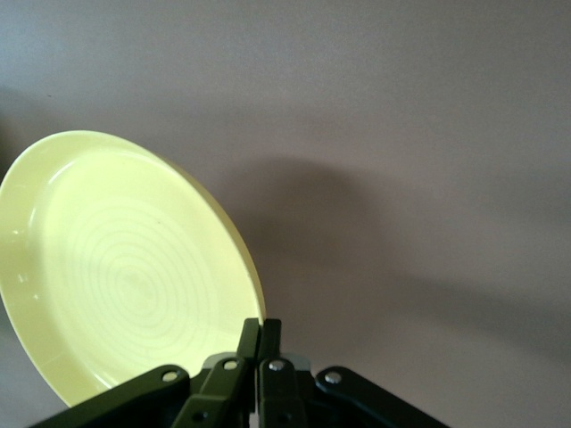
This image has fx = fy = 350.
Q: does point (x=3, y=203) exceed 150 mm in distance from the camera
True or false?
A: True.
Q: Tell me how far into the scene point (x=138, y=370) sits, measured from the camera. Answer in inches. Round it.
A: About 9 in.
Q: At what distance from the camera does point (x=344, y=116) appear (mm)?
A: About 246 mm.
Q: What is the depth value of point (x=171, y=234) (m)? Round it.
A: About 0.18 m.
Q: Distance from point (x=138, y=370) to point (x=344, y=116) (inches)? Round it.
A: About 9 in.
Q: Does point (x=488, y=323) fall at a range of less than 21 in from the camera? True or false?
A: True.
